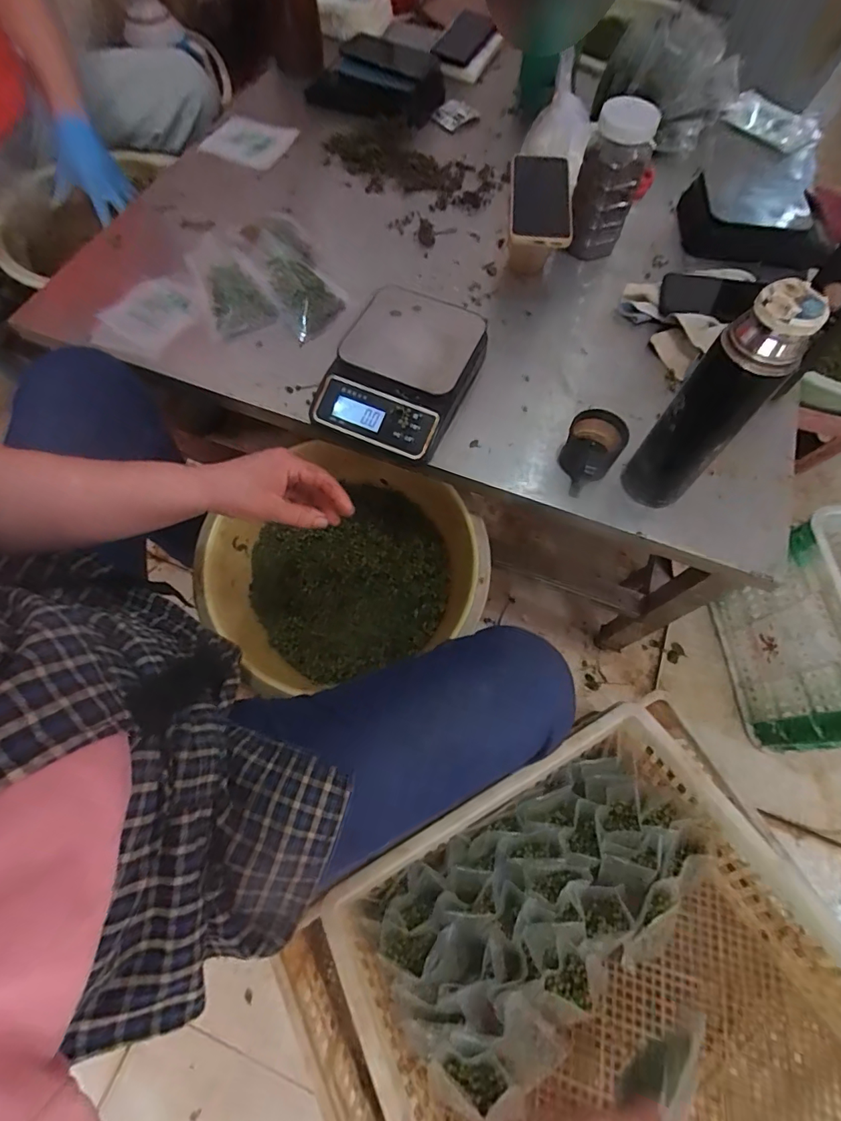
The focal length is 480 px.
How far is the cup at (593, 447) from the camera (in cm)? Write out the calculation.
Edges: (621, 418), (570, 494)
Real size ≈ 10.4 cm
Size in the image = √((621 − 570)² + (494 − 418)²) = 92 px
Depth = focal length × real size / size in the image = 480 × 10.4 / 92 = 54.3 cm
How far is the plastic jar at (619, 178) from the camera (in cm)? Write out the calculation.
Edges: (637, 97), (590, 261)
Real size ≈ 23.4 cm
Size in the image = √((637 − 590)² + (261 − 97)²) = 171 px
Depth = focal length × real size / size in the image = 480 × 23.4 / 171 = 65.7 cm
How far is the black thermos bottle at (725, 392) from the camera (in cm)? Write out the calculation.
Edges: (815, 289), (627, 494)
Real size ≈ 25.8 cm
Size in the image = √((815 − 627)² + (494 − 289)²) = 278 px
Depth = focal length × real size / size in the image = 480 × 25.8 / 278 = 44.5 cm
